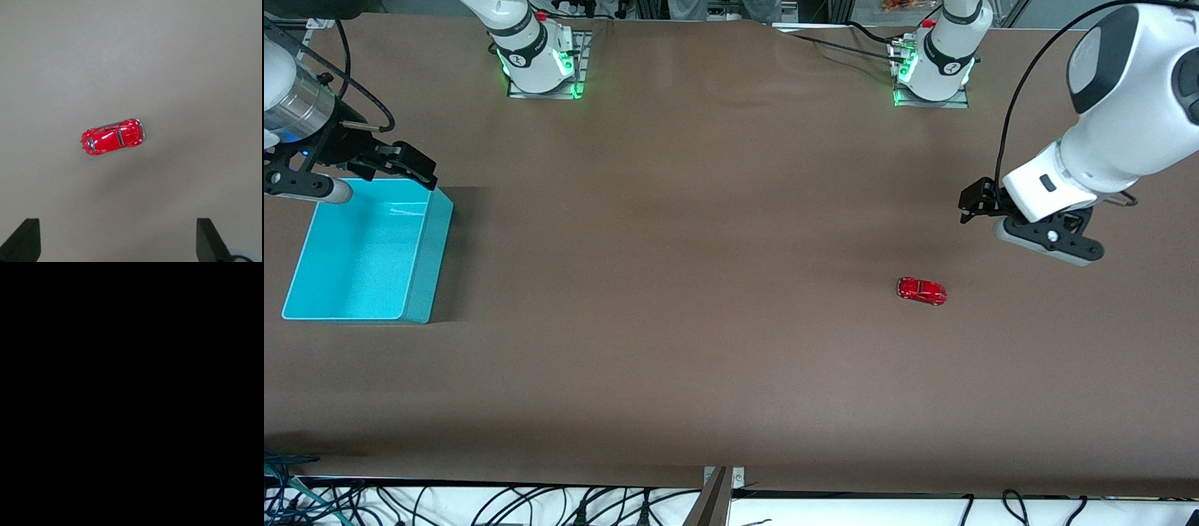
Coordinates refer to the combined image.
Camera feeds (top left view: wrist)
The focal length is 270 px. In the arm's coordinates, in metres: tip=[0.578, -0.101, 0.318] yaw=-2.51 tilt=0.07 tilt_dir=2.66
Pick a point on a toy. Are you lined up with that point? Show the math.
Toy: pixel (112, 137)
Spot straight below the gripper: (124, 134)
Offset right in the image ≈ -0.020 m
Offset up in the image ≈ -0.005 m
Image right, in the arm's axes = (cos(yaw), sin(yaw)) = (cos(-2.51), sin(-2.51)) = (-0.807, -0.590)
Image up, in the arm's axes = (-sin(yaw), cos(yaw)) = (0.590, -0.807)
Move = offset right × image right + offset up × image up = -0.020 × (-0.807, -0.590) + (-0.005) × (0.590, -0.807) = (0.013, 0.016) m
Target = tip + move = (0.578, -0.101) + (0.013, 0.016) = (0.591, -0.085) m
Length of the move = √(0.013² + 0.016²) = 0.021 m
Lined up (within 0.02 m)? 0.021 ≥ 0.02, so no
